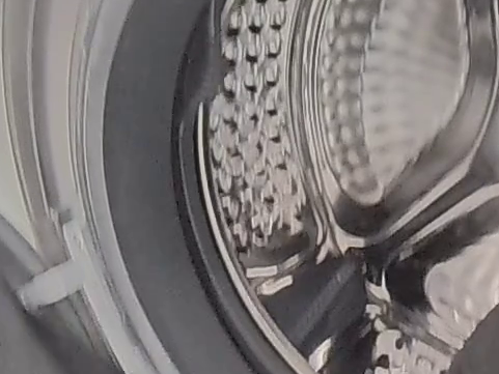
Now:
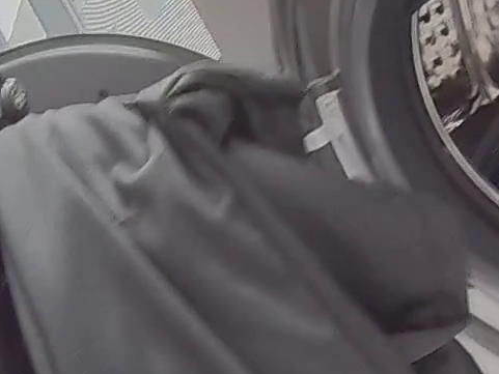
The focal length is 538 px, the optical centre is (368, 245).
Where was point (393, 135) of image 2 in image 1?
[151, 285]
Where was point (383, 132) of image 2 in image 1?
[134, 279]
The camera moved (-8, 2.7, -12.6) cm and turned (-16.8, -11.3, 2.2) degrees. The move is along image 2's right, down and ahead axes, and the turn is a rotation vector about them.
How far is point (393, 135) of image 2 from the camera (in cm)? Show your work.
In image 1: (151, 285)
Lens distortion: too large to triangulate
Depth by eye: about 41.3 cm
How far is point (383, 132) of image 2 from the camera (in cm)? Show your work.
In image 1: (134, 279)
Lens distortion: too large to triangulate
Depth by eye: about 40.7 cm
